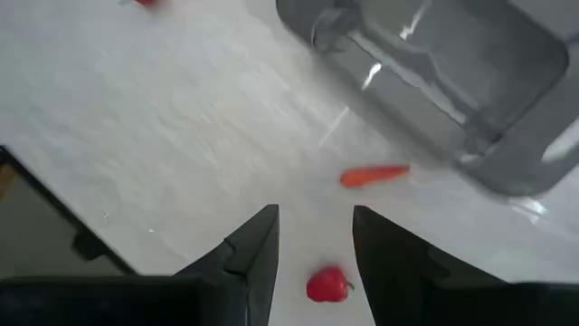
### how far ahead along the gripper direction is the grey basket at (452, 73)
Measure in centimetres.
Approx. 15.0 centimetres.

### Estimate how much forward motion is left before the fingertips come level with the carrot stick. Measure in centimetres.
13.3 centimetres ahead.

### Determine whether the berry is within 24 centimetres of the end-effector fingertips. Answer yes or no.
Yes.

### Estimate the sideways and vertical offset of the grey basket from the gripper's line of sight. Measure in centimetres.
Approximately 11.9 centimetres right and 4.2 centimetres up.

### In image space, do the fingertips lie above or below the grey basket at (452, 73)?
In the photo, the fingertips are below the grey basket at (452, 73).

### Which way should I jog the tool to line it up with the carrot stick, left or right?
Right, that's it.

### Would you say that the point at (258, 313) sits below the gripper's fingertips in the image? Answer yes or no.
Yes.

